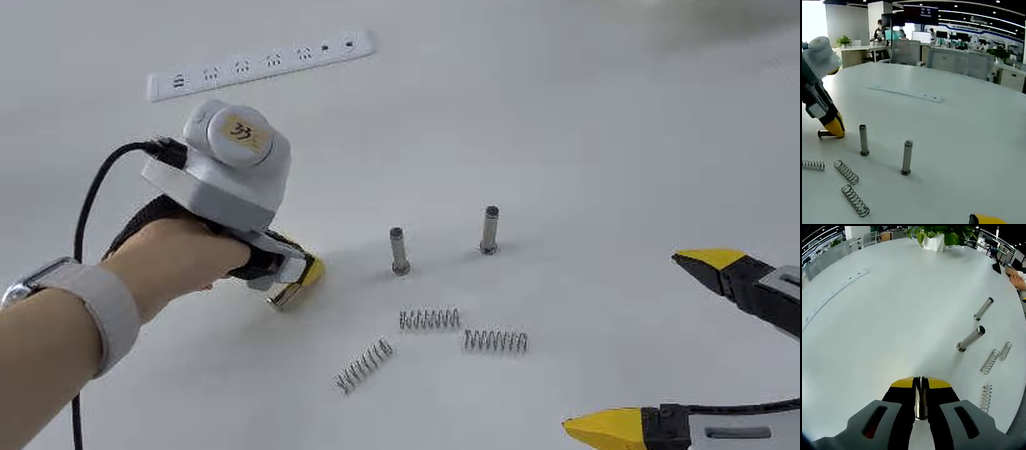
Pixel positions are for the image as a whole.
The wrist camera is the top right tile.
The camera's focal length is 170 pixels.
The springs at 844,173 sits 9 inches from the camera.
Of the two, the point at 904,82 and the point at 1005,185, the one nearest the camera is the point at 1005,185.
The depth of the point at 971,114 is 20 inches.
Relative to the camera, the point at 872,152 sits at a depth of 12 inches.
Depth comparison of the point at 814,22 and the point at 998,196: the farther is the point at 814,22.
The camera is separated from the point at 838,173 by 9 inches.
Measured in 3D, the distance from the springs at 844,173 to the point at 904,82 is 22 inches.
